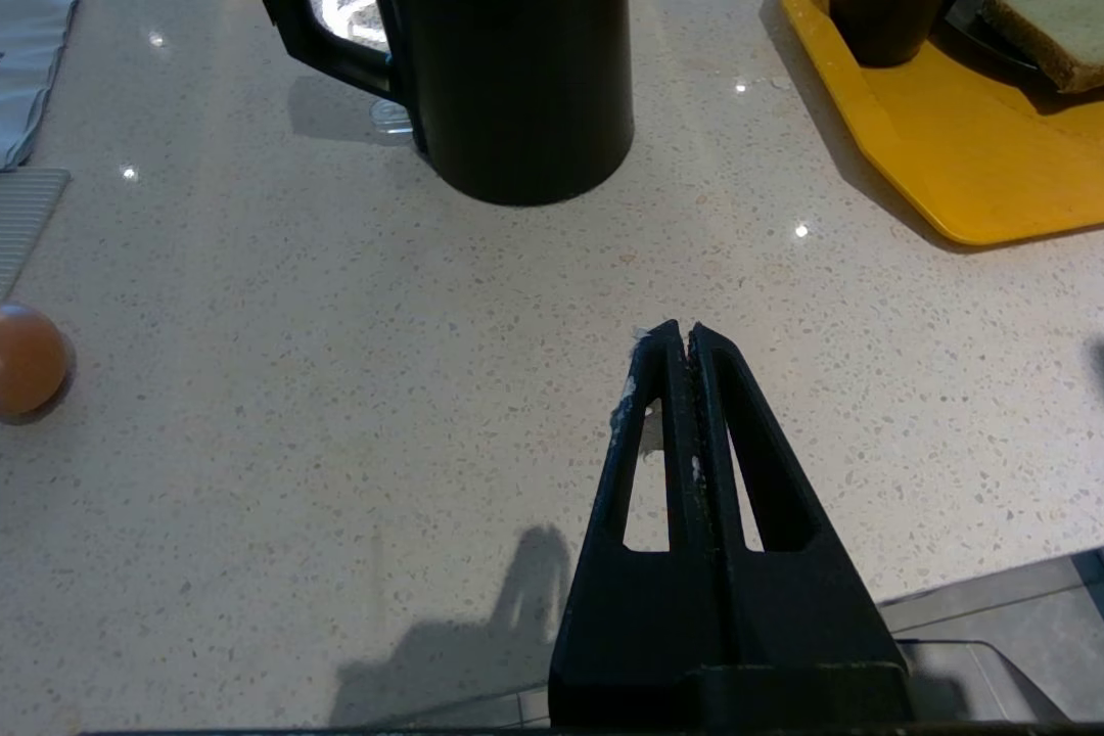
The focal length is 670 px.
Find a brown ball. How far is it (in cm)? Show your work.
Pixel: (15, 340)
Edge pixels: (17, 304), (17, 415)
Size in pixels = 415 - 304 = 111 px
Real size: about 5.4 cm
Distance from the camera = focal length * real size / size in pixels = 670 * 5.4 / 111 = 32.6 cm
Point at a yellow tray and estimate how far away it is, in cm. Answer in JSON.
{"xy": [1011, 172], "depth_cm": 41.0}
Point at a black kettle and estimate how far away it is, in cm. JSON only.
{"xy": [506, 70], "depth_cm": 32.0}
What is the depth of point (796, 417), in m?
0.33
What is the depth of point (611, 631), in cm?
7.7
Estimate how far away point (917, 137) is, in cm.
42.4
